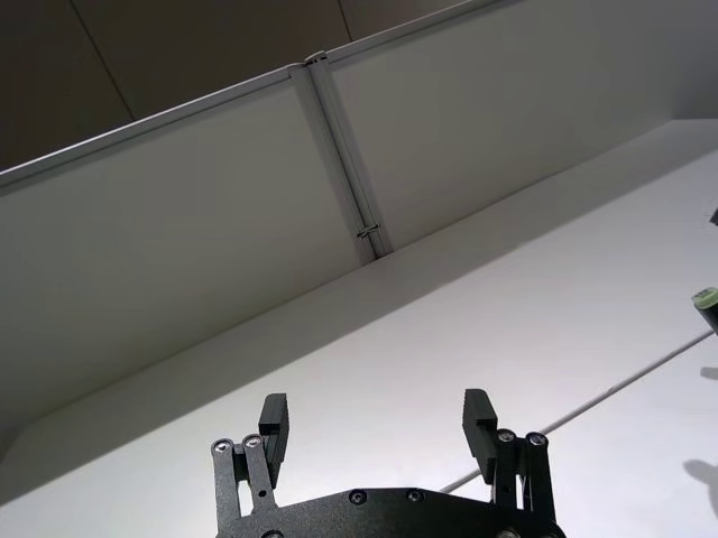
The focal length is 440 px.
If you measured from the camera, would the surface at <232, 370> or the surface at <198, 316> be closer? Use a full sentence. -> Between the surface at <232, 370> and the surface at <198, 316>, the one that comes first in depth is the surface at <232, 370>.
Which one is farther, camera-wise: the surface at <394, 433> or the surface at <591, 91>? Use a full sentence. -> Of the surface at <394, 433> and the surface at <591, 91>, the one farther from the camera is the surface at <591, 91>.
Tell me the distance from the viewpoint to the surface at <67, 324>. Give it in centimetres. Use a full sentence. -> The surface at <67, 324> appears at a camera distance of 61.8 centimeters.
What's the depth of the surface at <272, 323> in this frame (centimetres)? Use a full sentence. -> The camera is separated from the surface at <272, 323> by 62.7 centimeters.
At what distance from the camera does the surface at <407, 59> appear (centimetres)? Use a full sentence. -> Seen from the camera, the surface at <407, 59> lies at a depth of 63.1 centimeters.
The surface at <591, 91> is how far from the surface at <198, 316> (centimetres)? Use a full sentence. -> The vector from the surface at <198, 316> to the surface at <591, 91> has a length of 76.6 centimeters.
